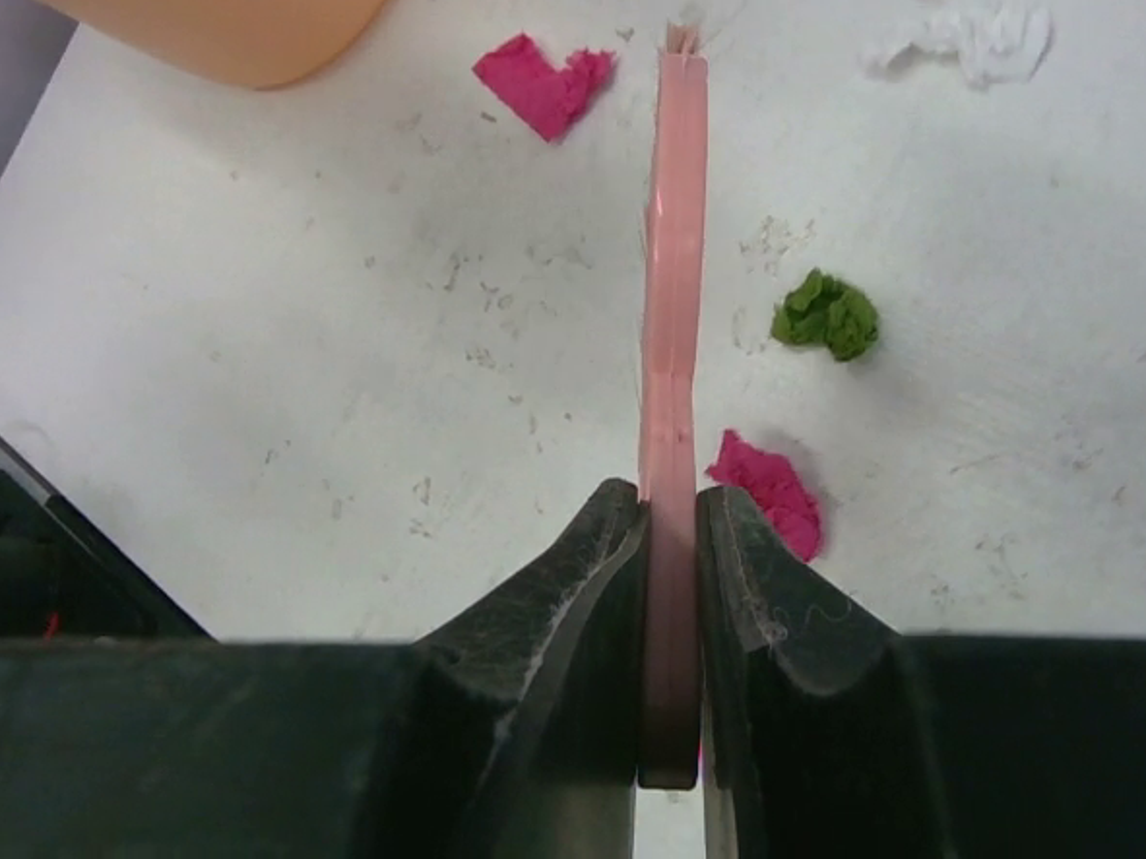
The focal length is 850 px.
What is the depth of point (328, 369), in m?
0.50
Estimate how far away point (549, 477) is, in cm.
43.4
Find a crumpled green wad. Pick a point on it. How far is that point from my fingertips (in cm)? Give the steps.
Where the fingertips would meet: pixel (670, 495), depth ≈ 14.9 cm
Crumpled green wad: pixel (825, 315), depth ≈ 38.7 cm
Ahead = object depth - fingertip depth = 38.7 - 14.9 = 23.8 cm
Right of the fingertips ≈ 6.6 cm
Down from the fingertips ≈ -5.4 cm
Total distance = √(ahead² + right² + down²) = √(23.8² + 6.6² + (-5.4)²) = 25.3 cm
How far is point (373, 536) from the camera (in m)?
0.47
